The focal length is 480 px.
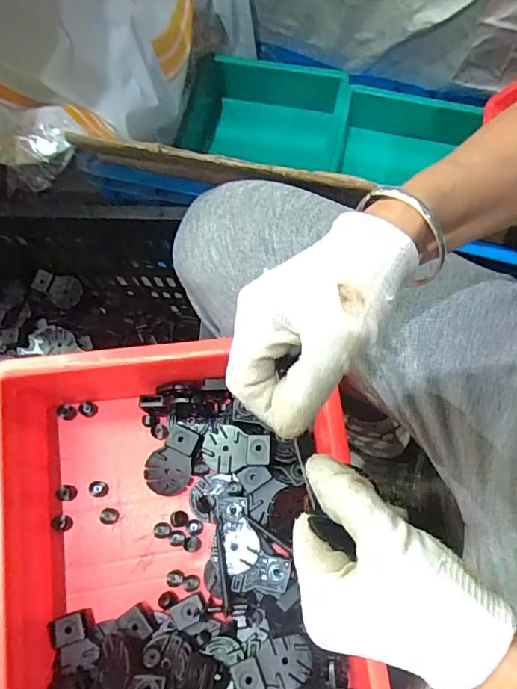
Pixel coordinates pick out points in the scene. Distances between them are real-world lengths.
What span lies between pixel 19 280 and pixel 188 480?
0.39 meters

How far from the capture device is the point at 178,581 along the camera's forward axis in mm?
399

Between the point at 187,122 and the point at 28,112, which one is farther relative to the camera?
the point at 187,122

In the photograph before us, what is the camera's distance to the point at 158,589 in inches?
15.82

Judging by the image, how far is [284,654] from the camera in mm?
357

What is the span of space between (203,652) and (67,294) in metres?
0.46

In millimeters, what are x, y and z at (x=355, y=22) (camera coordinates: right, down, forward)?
(178, -533, 877)

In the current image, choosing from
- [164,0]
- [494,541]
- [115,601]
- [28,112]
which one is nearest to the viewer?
[494,541]

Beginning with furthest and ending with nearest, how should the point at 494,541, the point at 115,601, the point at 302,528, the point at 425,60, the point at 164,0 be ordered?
1. the point at 425,60
2. the point at 164,0
3. the point at 115,601
4. the point at 494,541
5. the point at 302,528

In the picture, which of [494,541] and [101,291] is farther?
[101,291]

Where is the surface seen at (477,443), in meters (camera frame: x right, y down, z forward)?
(0.186, 0.087, 0.374)

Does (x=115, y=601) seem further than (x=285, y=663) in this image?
Yes

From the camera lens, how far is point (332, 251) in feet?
0.81

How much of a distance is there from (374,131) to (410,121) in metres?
0.07

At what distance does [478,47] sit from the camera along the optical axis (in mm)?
821

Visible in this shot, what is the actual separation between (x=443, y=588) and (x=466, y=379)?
8.89 inches

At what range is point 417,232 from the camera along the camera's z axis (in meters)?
0.25

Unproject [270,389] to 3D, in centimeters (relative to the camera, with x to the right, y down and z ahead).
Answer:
(0.9, 2.7, 24.3)

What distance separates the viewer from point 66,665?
37.0 centimetres

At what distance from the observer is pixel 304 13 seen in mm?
903

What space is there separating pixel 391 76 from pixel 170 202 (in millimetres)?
541

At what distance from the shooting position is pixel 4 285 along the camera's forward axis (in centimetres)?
67.5

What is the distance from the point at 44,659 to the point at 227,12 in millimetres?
964
